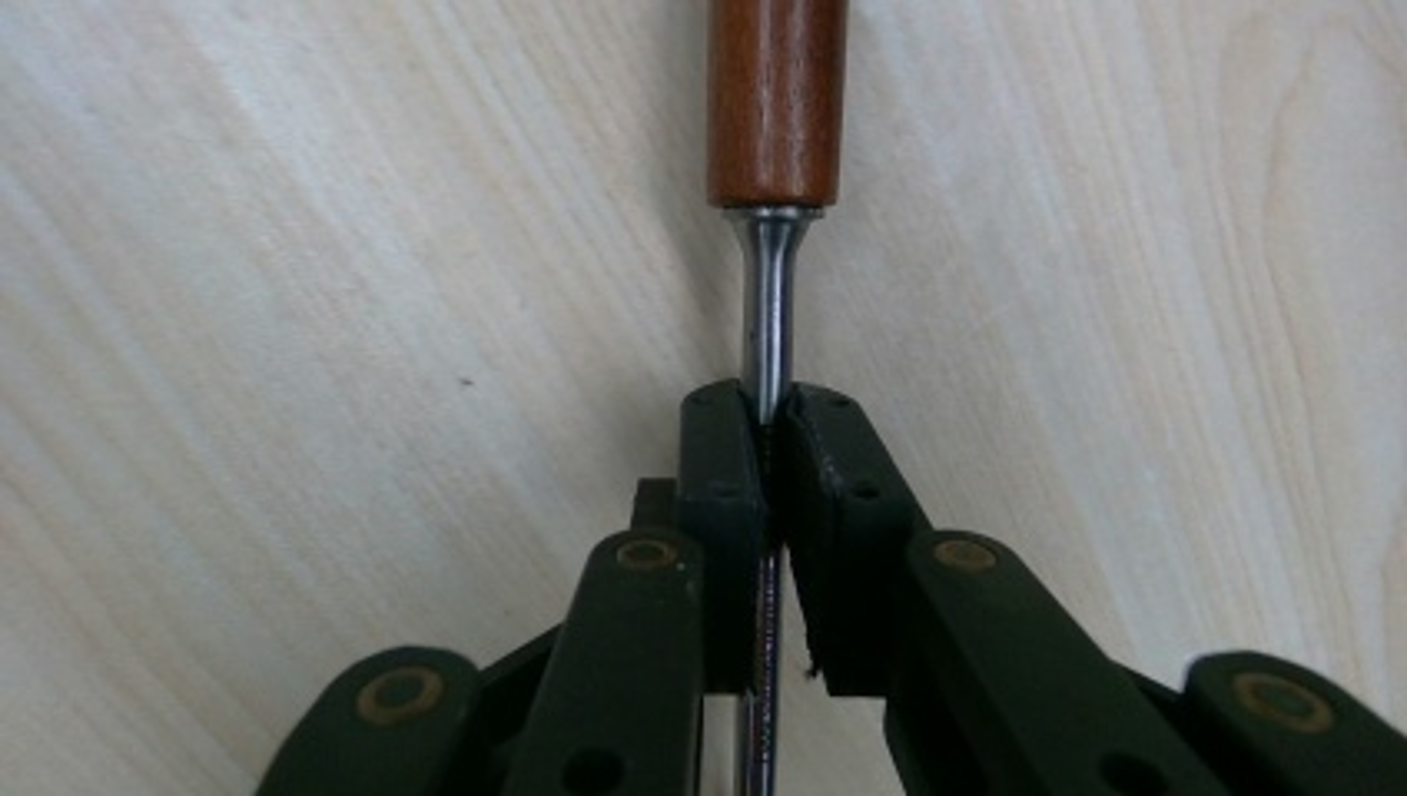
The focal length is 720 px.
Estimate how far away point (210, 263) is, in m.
0.100
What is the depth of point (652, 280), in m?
0.110
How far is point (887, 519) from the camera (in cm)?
7.2
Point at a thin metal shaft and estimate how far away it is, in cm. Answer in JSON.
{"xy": [768, 227], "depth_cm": 8.2}
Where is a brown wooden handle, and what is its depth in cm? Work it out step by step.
Position in the image: (778, 38)
Edge pixels: (711, 102), (841, 102)
Size in pixels = 841 - 711 = 130 px
True size ≈ 1.4 cm
Depth = focal length * true size / size in pixels = 720 * 1.4 / 130 = 7.8 cm
